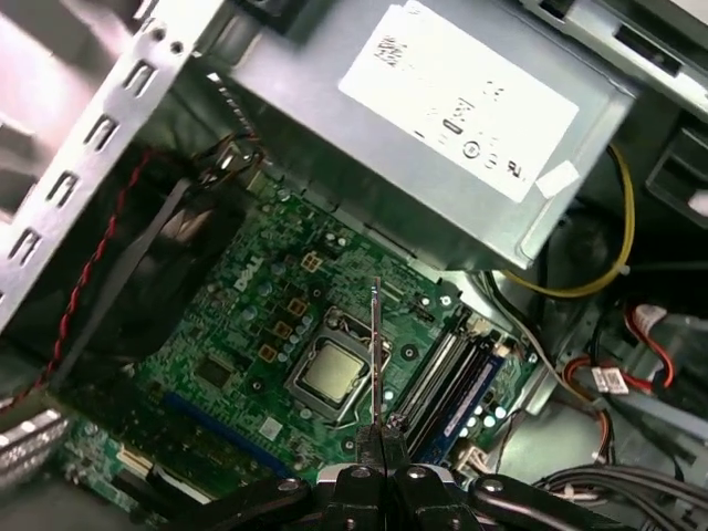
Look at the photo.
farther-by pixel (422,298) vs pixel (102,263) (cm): 14.9
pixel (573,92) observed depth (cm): 16.0
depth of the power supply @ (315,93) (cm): 15.8
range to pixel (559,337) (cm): 31.3
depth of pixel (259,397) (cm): 29.8
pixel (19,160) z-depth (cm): 30.1
